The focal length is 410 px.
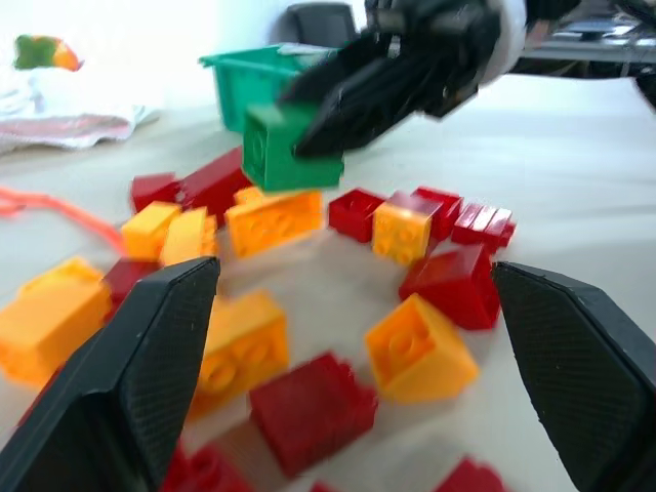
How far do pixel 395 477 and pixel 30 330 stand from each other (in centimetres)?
14.3

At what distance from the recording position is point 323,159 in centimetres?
18.3

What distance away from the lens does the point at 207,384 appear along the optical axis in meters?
0.148

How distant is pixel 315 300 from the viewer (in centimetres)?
21.2

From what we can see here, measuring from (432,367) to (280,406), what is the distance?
5.7cm

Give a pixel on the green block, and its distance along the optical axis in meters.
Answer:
(289, 149), 0.176 meters

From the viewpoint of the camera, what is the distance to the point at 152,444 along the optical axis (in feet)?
0.209

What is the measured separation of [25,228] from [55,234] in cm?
2.8

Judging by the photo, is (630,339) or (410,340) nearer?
(630,339)

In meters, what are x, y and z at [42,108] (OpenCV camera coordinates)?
(-0.285, -0.139, 0.399)

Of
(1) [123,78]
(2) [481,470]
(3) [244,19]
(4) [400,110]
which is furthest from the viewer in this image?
(3) [244,19]

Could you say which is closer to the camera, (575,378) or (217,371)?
(575,378)

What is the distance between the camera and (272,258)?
0.244 metres

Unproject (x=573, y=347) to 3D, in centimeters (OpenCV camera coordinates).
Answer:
(4.4, 1.8, 7.1)

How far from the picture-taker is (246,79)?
1.303 feet

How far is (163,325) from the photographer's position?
69mm

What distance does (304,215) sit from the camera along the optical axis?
255 mm

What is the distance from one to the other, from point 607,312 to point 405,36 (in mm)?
162
